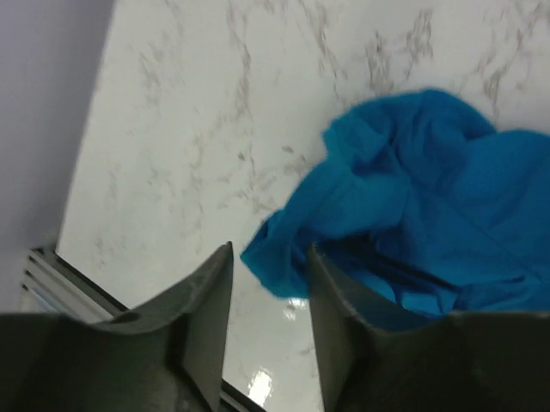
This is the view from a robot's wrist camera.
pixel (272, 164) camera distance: 39.6 centimetres
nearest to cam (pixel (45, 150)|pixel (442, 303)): pixel (442, 303)
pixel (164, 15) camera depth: 45.6 centimetres
